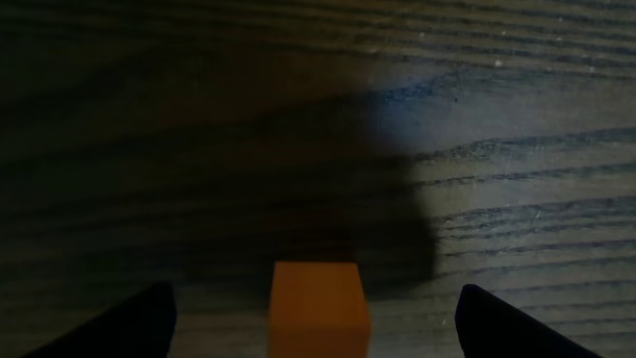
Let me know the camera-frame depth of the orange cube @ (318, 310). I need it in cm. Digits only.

8.8

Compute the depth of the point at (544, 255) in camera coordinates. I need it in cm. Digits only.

10.8

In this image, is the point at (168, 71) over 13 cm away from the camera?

no

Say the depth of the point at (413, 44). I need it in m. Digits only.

0.086

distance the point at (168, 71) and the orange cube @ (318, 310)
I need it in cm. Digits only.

7.2

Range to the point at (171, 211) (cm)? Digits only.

9.8

